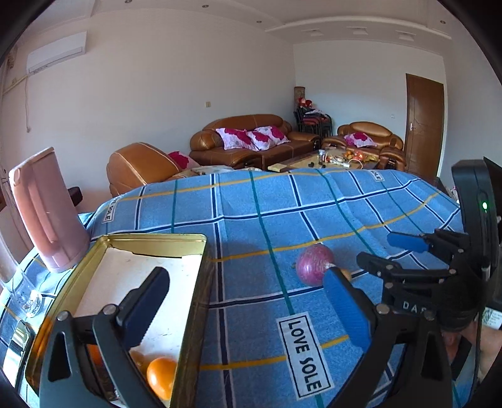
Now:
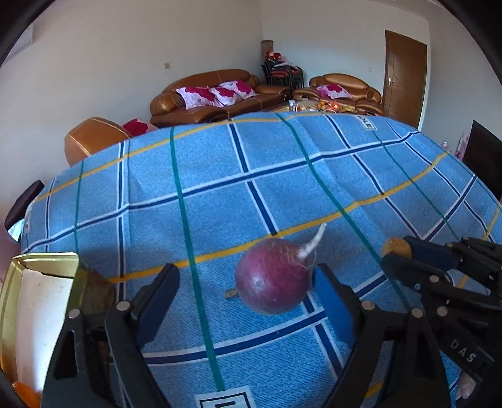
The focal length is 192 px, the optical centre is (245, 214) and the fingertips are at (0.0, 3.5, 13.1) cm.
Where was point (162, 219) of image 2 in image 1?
[248, 227]
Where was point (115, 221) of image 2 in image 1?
[212, 225]
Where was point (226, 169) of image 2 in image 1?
[288, 203]
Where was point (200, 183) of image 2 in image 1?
[272, 209]
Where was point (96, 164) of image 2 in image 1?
[190, 185]
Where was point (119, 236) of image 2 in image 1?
[215, 234]
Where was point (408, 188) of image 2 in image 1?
[402, 219]
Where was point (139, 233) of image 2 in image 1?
[233, 233]
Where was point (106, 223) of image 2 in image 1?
[203, 225]
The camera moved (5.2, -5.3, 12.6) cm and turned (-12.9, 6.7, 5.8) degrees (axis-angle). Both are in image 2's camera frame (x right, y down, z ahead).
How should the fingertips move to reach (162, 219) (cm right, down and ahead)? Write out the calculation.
Match in image 1: (248, 227)
Lens distortion: too large to triangulate
Estimated depth: about 18.2 cm
Right of the camera: about -8.5 cm
Down from the camera: about 0.5 cm
From the fingertips = (right, down, depth) - fingertips = (-8.5, 0.5, 18.2) - (0.0, 3.5, 13.1) = (-8.5, -3.0, 5.1) cm
Between the fingers? no
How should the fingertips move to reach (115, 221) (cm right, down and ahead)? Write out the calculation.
Match in image 1: (212, 225)
Lens distortion: too large to triangulate
Estimated depth: about 18.0 cm
Right of the camera: about -14.5 cm
Down from the camera: about 0.8 cm
From the fingertips = (right, down, depth) - fingertips = (-14.5, 0.8, 18.0) - (0.0, 3.5, 13.1) = (-14.5, -2.7, 4.9) cm
Between the fingers? no
